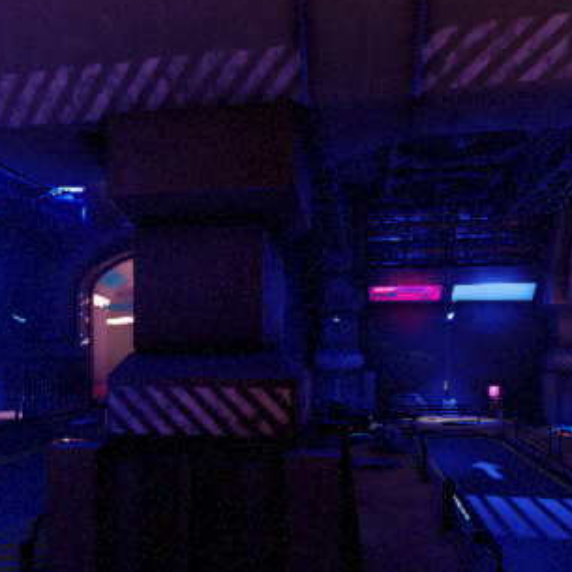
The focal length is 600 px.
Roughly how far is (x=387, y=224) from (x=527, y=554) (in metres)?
24.9

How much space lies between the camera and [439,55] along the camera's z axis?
8.03 metres

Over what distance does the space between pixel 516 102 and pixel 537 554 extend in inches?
356

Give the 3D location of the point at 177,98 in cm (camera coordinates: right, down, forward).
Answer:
(-155, -257, 862)

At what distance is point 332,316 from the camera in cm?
3488

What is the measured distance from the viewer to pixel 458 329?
121 ft

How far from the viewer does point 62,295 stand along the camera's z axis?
40164 mm

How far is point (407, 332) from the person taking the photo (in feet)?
122

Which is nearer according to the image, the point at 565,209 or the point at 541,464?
the point at 541,464

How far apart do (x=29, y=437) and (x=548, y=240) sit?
29020 millimetres

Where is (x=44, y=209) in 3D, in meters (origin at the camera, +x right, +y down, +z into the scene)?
(-14.02, -4.28, 34.38)

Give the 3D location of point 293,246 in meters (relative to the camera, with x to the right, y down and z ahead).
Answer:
(0.35, -2.23, 37.60)

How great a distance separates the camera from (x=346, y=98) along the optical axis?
8.46 meters

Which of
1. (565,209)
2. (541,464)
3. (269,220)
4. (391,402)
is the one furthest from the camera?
(391,402)

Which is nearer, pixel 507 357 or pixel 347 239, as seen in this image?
pixel 347 239

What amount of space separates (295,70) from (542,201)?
20.8 meters

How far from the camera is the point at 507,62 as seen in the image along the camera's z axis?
8035mm

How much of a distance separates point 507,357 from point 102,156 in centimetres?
3186

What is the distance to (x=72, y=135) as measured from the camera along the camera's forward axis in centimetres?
955

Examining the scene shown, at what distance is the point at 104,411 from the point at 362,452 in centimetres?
2233

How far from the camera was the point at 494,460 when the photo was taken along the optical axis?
75.0 feet

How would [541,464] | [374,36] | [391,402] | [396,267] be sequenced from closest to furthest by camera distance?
[374,36]
[541,464]
[391,402]
[396,267]

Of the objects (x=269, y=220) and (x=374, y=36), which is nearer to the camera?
(x=374, y=36)
